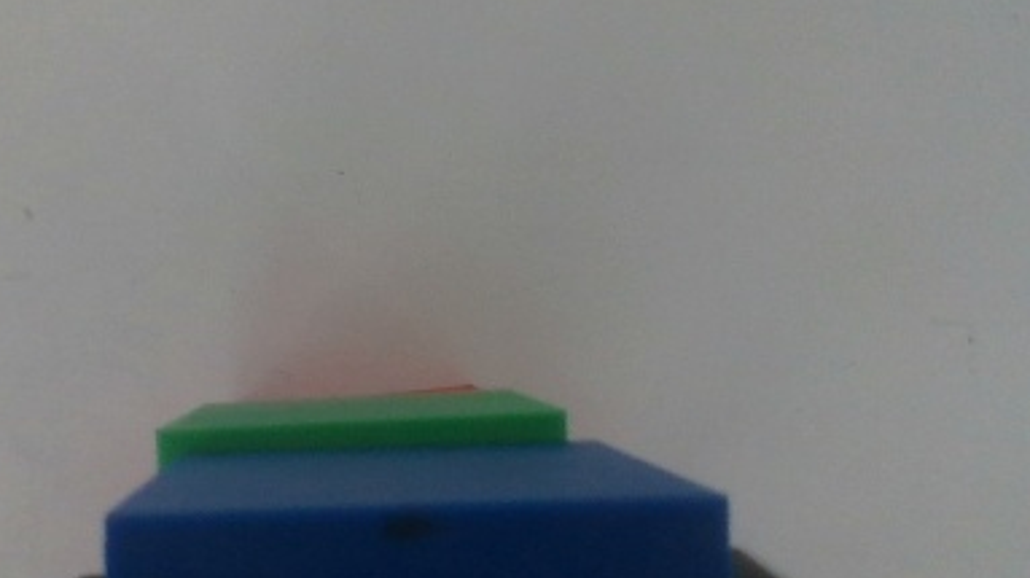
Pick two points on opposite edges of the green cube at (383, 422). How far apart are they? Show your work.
Physical size: about 7.2 cm
Opposite edges: (156, 435), (566, 413)
Size in the image = sqrt((566 - 156)^2 + (435 - 413)^2) = 411 px
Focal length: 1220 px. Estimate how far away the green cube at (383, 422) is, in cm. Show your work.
Distance from the camera = focal length * physical size / size in the image = 1220 * 7.2 / 411 = 21.4 cm
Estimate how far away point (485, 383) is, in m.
0.256
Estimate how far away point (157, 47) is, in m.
0.247
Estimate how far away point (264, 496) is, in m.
0.119
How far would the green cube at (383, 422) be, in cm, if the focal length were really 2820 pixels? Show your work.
Distance from the camera = focal length * physical size / size in the image = 2820 * 7.2 / 411 = 49.4 cm
